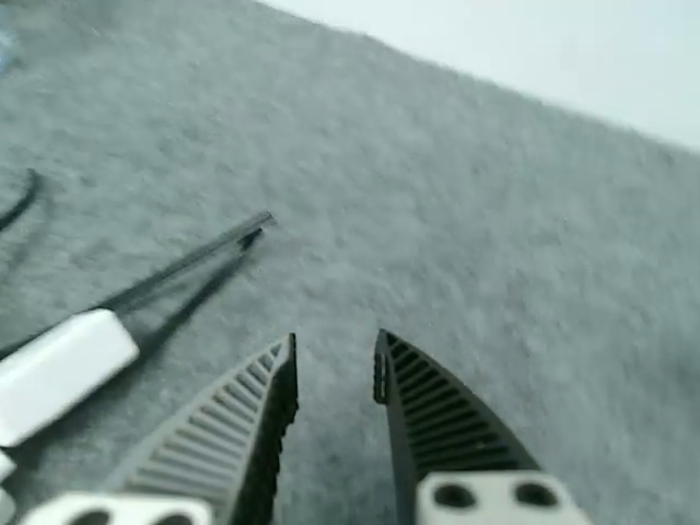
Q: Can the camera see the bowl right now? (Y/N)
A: N
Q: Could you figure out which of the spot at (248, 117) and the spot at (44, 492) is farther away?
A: the spot at (248, 117)
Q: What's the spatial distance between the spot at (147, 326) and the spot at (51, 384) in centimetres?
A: 4.4 centimeters
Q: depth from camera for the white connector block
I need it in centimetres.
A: 13.7 centimeters
